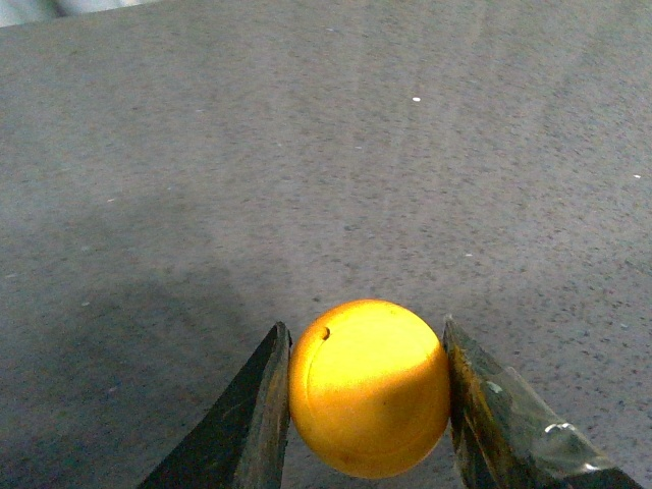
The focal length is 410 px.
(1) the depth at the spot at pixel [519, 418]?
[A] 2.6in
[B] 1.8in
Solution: A
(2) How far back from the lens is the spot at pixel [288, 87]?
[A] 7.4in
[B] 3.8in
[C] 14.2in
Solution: C
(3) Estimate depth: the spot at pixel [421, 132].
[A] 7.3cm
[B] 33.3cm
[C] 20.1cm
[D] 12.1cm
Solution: B
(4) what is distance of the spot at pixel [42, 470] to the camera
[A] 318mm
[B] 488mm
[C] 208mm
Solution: C
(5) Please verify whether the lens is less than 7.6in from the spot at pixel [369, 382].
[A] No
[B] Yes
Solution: B
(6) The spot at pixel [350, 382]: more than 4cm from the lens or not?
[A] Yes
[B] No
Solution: A
